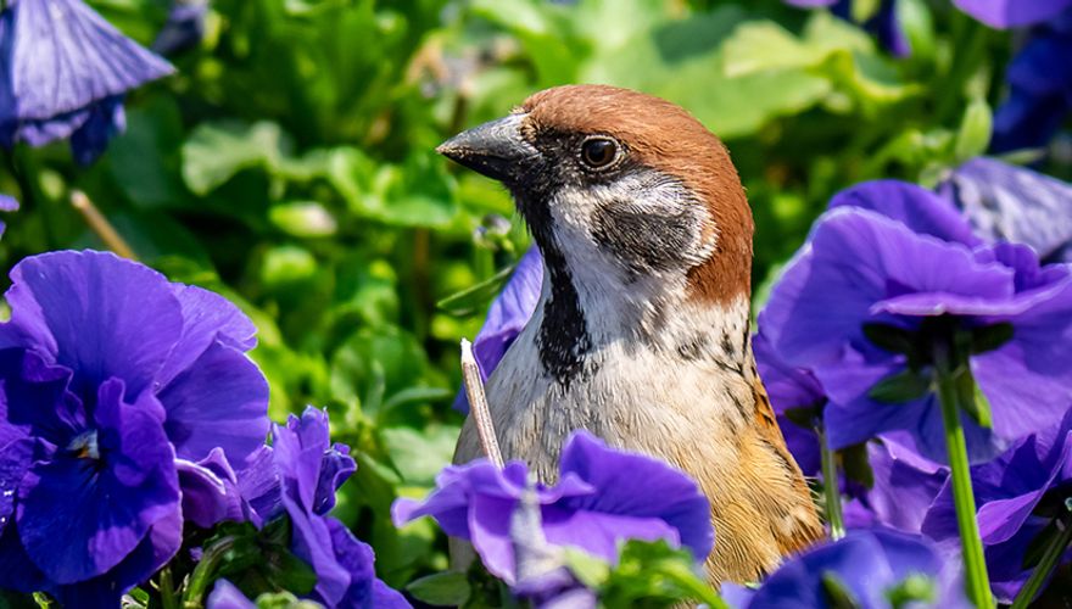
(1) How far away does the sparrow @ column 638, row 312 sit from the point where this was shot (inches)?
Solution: 11.4
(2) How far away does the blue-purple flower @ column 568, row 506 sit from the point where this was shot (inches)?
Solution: 8.9
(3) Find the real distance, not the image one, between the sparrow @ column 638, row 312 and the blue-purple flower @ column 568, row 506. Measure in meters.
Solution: 0.065
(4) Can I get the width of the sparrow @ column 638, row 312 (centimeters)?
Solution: 4.0
